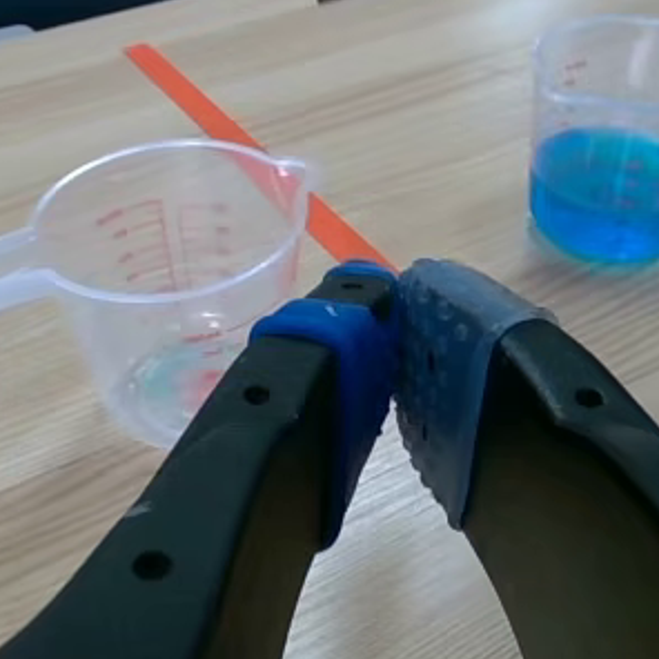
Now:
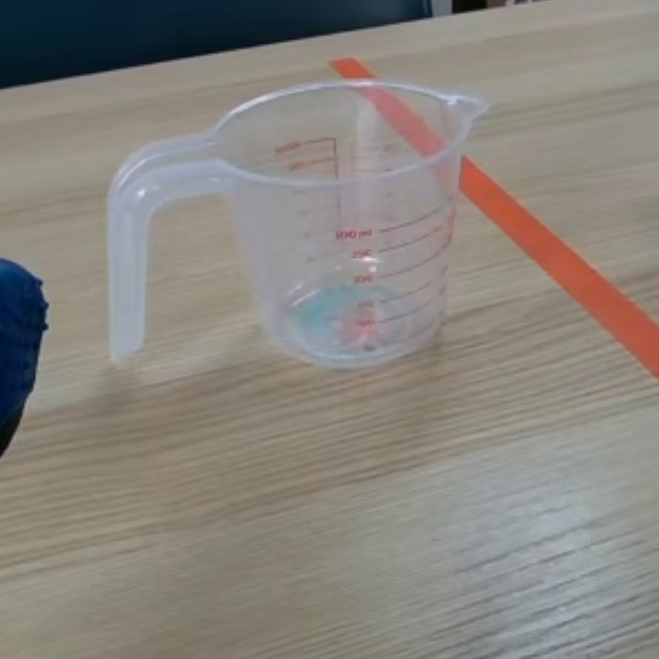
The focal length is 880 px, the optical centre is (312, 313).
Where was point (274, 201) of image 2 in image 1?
[115, 315]
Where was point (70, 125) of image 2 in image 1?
out of view
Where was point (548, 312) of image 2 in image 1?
hidden
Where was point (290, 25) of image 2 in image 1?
out of view
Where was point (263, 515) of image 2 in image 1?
hidden
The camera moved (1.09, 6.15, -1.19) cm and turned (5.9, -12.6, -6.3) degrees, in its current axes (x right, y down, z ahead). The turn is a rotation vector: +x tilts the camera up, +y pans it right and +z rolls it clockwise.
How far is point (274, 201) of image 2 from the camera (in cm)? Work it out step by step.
Same point in image 1: (115, 315)
Lens distortion: small
Corrected for the turn = (115, 315) rotated by (-5.9, 12.6, 6.3) degrees = (307, 394)
Disparity in y = 394 - 201 = 193 px
Pixels from centre = 394 - 313 = 81 px
Depth = (focal length * move down - pixels from centre * move ahead) / disparity = (880 * 6.15 - 81 * (-1.19)) / 193 = (5412 - (-96.39)) / 193 = 5508.39 / 193 = 28.5 cm
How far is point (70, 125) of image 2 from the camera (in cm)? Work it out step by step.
Same point in image 1: out of view, so can't triangulate
Depth: about 58.1 cm
